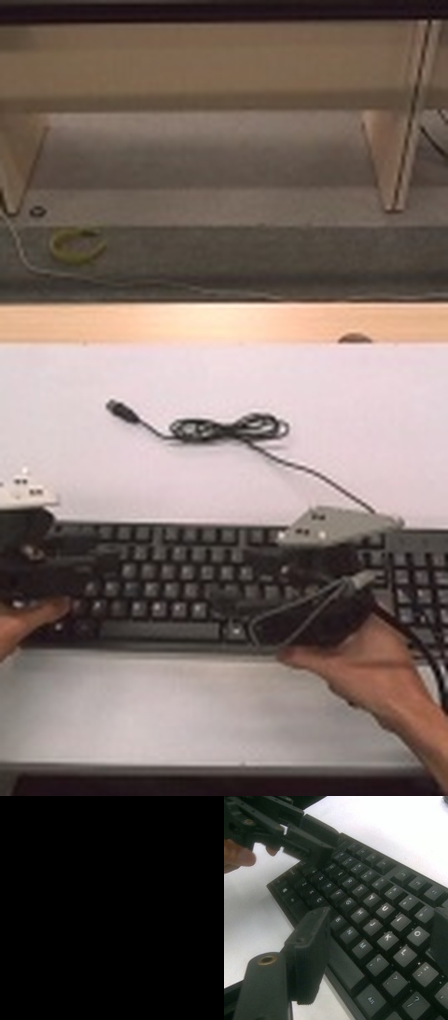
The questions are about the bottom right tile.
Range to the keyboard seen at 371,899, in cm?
18.8 centimeters.
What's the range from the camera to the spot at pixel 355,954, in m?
0.160 meters.
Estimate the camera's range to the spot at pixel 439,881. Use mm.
200 millimeters.
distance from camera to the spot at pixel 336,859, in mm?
248 millimeters.
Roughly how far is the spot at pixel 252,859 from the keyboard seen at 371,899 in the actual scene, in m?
0.129 meters.
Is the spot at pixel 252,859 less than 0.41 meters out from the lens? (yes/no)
Yes.
